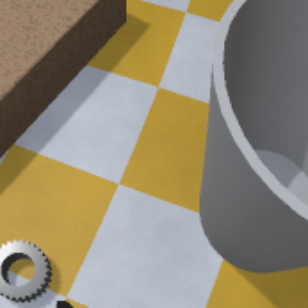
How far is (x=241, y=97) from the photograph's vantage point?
0.173m

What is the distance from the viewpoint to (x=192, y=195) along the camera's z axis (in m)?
0.211

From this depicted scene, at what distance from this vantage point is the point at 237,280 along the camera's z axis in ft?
0.639

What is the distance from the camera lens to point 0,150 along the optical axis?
0.677ft

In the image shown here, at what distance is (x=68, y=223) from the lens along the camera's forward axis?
0.657ft

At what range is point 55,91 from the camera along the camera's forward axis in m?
0.224
